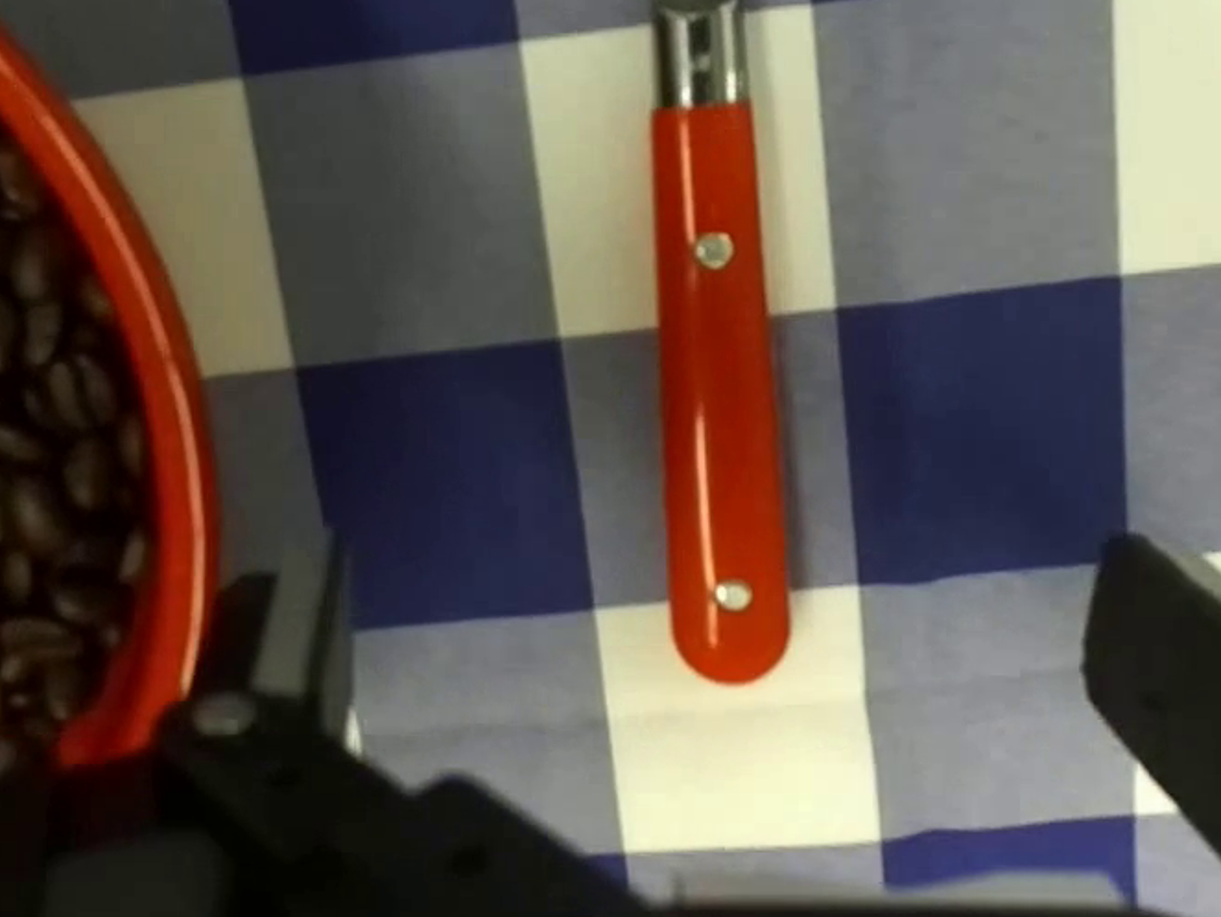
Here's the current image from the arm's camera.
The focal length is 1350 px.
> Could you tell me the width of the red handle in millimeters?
16
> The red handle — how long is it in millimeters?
86
